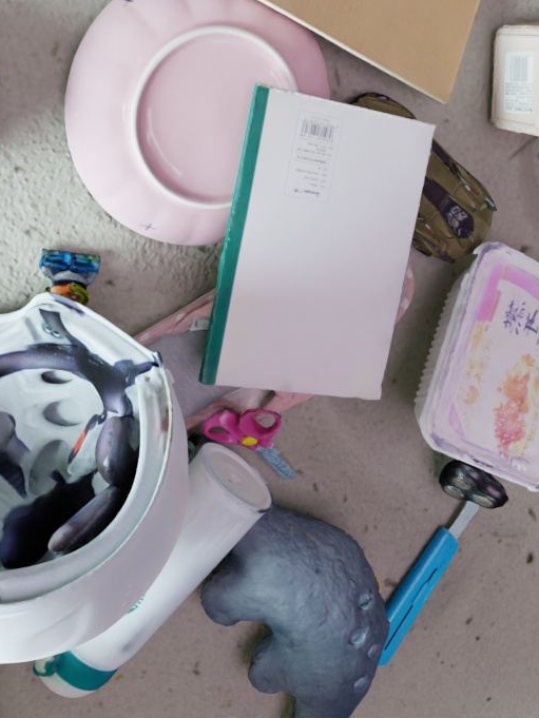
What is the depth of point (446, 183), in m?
0.719
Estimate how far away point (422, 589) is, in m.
0.869
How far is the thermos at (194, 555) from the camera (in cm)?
72.3
